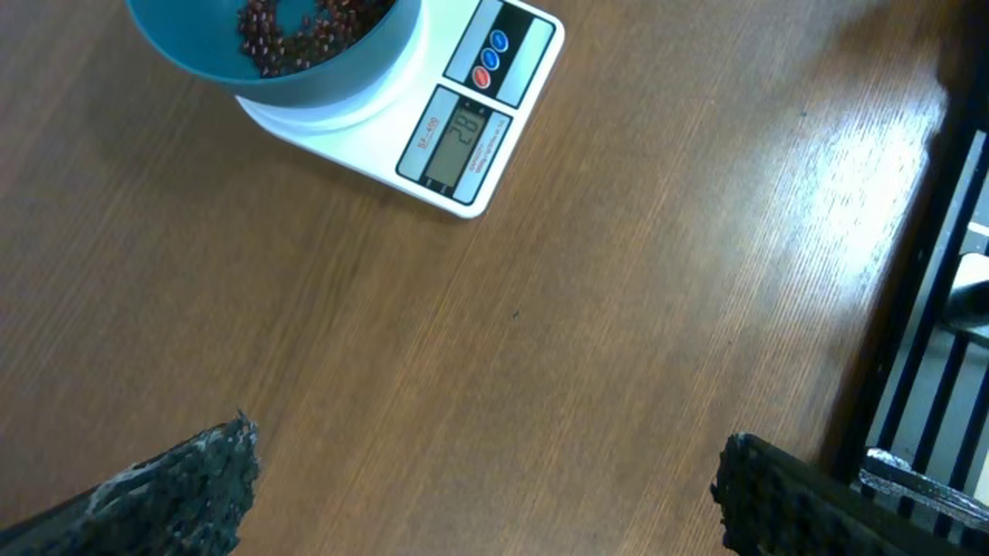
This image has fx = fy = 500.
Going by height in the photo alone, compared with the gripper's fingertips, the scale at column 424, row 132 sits higher.
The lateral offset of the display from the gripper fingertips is 1.9 centimeters to the left.
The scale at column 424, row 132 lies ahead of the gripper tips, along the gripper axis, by 26.9 centimeters.
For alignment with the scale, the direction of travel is left.
